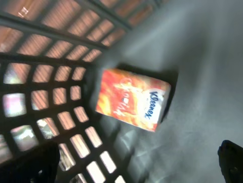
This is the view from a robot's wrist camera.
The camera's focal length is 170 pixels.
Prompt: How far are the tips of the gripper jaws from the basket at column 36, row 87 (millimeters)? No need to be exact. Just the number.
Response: 119

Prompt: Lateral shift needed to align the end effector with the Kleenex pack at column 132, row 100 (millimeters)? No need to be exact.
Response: 4 to the left

